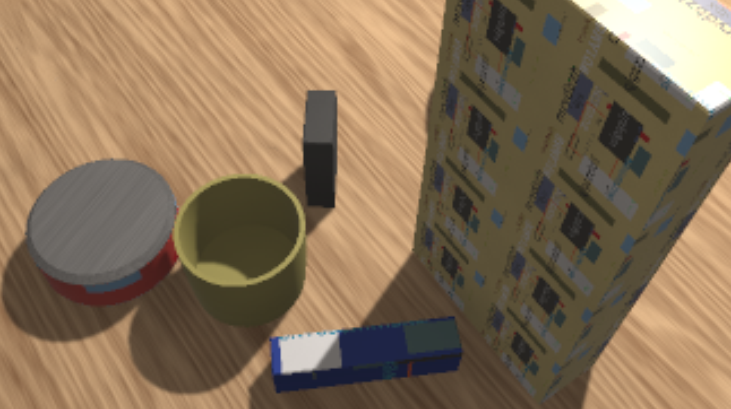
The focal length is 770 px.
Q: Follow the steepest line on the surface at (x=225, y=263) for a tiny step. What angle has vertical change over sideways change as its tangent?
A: Approximately 0 degrees.
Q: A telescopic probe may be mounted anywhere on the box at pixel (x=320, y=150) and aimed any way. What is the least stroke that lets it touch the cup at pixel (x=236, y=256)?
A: Approximately 22mm.
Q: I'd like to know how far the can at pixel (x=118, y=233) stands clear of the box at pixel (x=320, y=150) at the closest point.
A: Approximately 76mm.
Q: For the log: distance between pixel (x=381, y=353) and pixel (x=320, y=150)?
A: Approximately 116mm.
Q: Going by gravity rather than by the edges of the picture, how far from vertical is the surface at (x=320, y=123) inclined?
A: Approximately 89 degrees.
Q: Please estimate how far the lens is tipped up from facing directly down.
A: Approximately 33 degrees.
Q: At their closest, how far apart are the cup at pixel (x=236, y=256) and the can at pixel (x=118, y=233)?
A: Approximately 9mm.
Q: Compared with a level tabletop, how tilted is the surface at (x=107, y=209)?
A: Approximately 0 degrees.
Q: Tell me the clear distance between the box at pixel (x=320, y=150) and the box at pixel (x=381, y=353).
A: Approximately 92mm.
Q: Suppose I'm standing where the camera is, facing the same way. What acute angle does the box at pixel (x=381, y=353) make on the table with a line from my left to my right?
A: Approximately 8 degrees.
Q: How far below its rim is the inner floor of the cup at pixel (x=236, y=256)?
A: Approximately 47mm.
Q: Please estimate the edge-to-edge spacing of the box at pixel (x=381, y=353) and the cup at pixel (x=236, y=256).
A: Approximately 19mm.
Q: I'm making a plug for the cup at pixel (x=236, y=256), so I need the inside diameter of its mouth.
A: Approximately 64mm.
